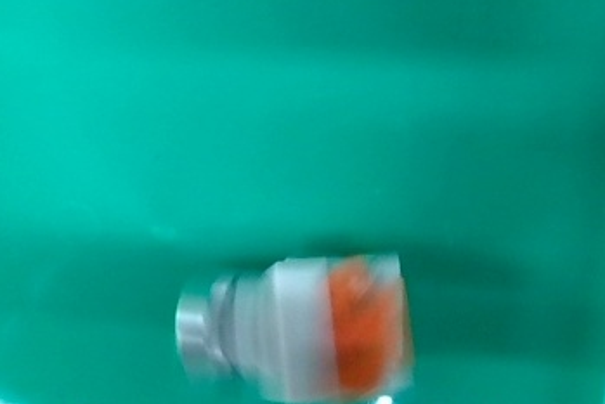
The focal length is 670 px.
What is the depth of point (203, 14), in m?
0.18
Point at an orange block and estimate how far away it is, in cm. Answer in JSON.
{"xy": [312, 326], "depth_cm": 20.0}
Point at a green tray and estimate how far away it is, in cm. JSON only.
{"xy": [276, 16], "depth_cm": 18.0}
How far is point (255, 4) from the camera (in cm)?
17.9
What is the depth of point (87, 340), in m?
0.24
